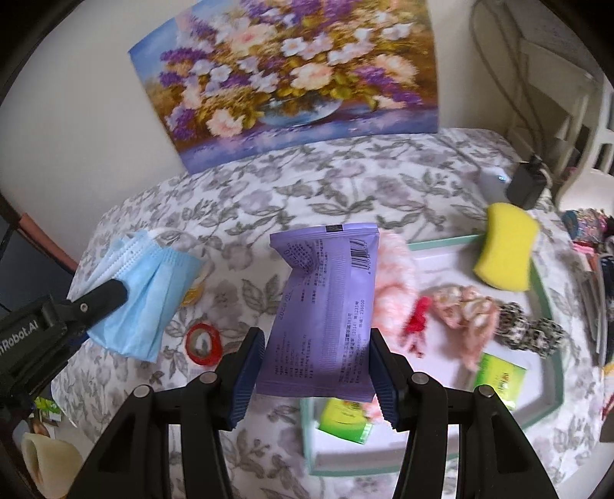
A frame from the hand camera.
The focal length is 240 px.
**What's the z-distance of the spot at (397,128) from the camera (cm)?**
38.7 cm

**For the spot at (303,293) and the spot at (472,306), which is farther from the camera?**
the spot at (472,306)

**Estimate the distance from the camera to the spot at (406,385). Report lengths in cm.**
7.1 cm

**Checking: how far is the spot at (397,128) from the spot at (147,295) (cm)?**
48.6 cm

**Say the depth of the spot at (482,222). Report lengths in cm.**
26.7 cm

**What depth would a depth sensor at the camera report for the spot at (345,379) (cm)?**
10.0 cm

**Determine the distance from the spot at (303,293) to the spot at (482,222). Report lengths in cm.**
30.3 cm

